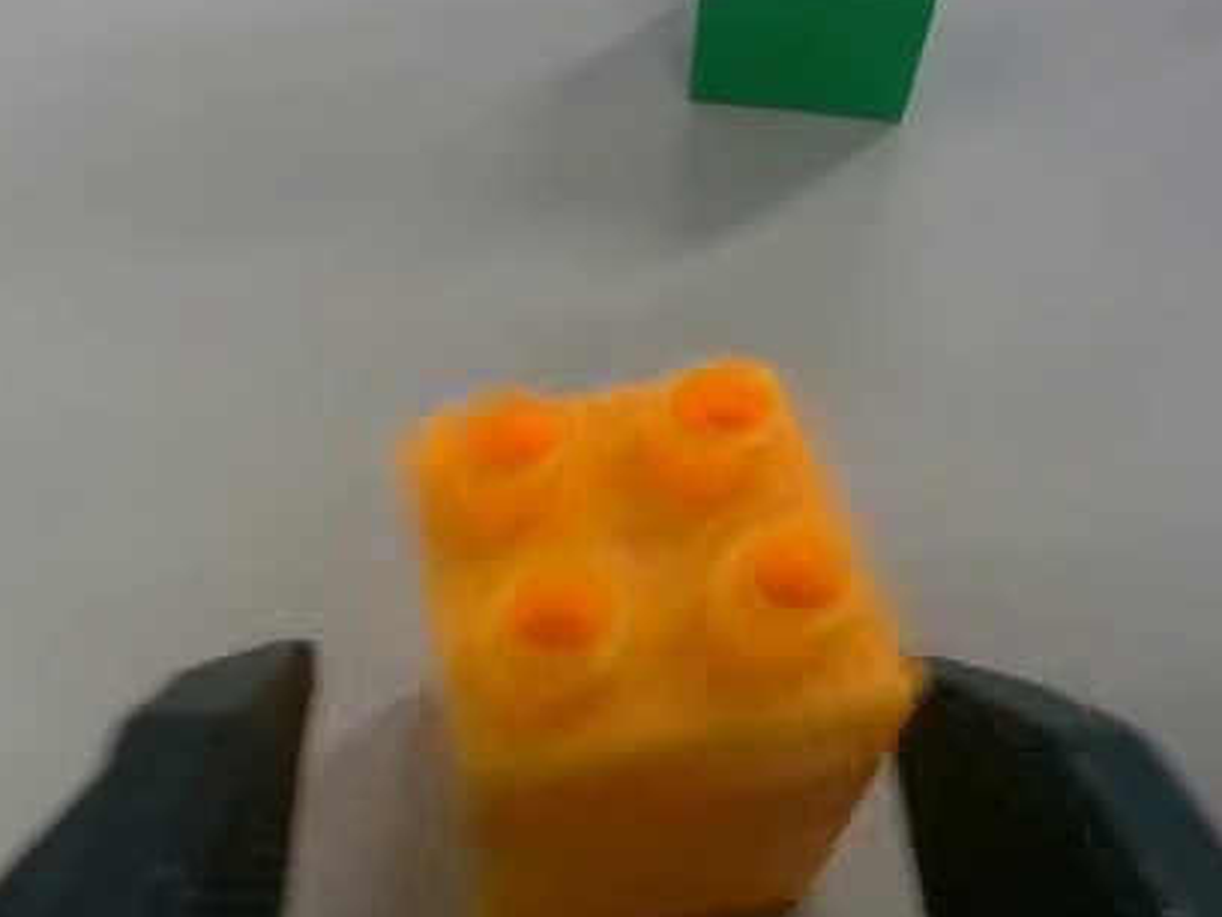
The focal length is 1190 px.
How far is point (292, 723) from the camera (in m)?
0.10
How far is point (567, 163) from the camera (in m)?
0.17
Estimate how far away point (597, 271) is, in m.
0.16
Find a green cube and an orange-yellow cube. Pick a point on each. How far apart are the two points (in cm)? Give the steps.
Green cube: pixel (777, 46), depth ≈ 16.7 cm
Orange-yellow cube: pixel (678, 684), depth ≈ 8.2 cm
Gap in the image plane ≈ 9.0 cm
Depth gap = 16.7 − 8.2 = 8.5 cm
Distance = √(gap in the image plane² + depth gap²) = √(9.0² + 8.5²) = 12.4 cm
